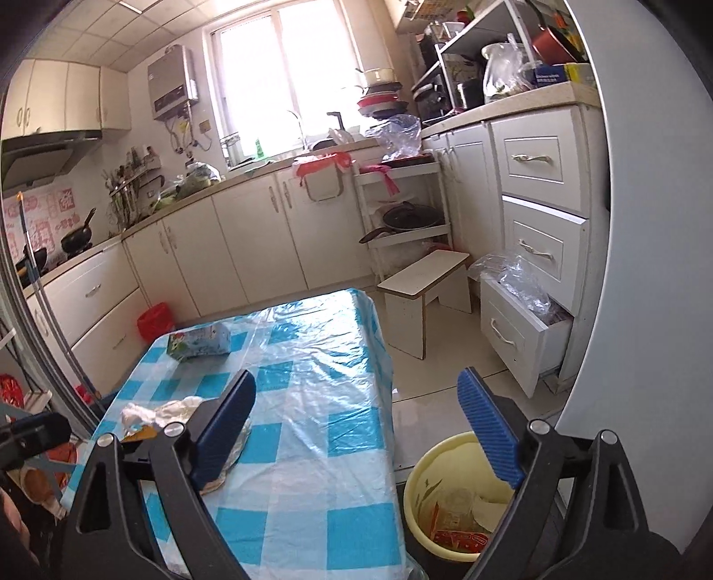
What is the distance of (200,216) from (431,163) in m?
1.193

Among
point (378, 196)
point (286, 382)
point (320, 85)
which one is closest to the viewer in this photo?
point (286, 382)

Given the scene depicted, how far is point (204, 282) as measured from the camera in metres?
1.443

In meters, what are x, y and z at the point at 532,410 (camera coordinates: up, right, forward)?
(-0.312, 0.498, 0.614)

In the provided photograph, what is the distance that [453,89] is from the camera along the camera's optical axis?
0.939 m

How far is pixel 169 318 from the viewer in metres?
1.396

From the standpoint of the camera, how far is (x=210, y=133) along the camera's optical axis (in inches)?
58.87

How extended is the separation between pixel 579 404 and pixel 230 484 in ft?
1.611

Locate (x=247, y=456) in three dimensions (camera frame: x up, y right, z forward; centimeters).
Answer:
(-16.7, -11.6, 24.1)

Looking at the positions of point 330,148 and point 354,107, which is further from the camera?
point 354,107

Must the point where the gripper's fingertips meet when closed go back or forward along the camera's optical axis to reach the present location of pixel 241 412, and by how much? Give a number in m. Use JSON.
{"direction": "back", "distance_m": 0.033}

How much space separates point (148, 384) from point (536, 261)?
0.902 m

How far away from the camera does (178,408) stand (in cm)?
28.8

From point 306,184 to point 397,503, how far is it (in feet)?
3.985

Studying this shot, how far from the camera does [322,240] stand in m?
1.380

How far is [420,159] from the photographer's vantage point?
1005 millimetres

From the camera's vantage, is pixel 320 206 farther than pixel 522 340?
Yes

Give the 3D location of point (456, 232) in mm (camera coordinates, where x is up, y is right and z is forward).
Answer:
(290, 434, 1112)

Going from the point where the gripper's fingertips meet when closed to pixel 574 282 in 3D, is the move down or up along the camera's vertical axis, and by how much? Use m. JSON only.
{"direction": "up", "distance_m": 0.073}

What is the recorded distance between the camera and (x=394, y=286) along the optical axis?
0.904 metres

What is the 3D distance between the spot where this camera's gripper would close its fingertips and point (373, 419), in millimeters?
156

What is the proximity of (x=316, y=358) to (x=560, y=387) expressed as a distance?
69.0cm

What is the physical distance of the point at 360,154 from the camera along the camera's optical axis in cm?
118.7

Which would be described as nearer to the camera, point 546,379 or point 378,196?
point 546,379

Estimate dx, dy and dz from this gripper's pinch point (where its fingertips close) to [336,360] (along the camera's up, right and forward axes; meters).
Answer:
(-0.045, -0.028, 0.233)

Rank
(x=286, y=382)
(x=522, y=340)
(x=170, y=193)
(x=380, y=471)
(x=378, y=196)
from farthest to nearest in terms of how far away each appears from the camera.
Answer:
1. (x=170, y=193)
2. (x=378, y=196)
3. (x=522, y=340)
4. (x=286, y=382)
5. (x=380, y=471)

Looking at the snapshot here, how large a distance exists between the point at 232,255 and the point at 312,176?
24.75 inches
